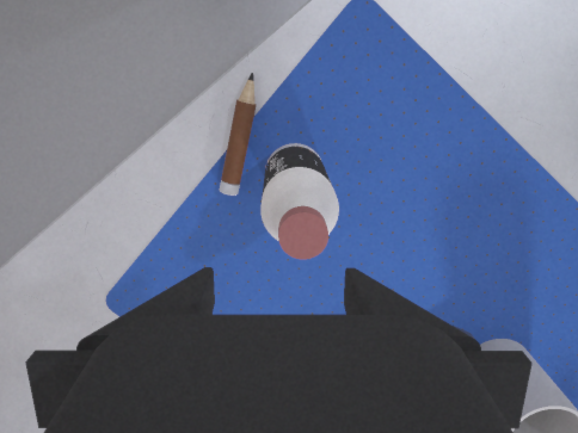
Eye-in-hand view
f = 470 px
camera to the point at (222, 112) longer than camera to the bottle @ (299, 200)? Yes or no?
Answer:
Yes.
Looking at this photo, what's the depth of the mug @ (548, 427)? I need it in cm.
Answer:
Maybe 46.0 cm.
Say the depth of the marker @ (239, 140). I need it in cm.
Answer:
Approximately 41.2 cm.
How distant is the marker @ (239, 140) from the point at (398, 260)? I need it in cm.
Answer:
Estimated: 19.6 cm.
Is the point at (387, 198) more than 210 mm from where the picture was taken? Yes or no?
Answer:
Yes.
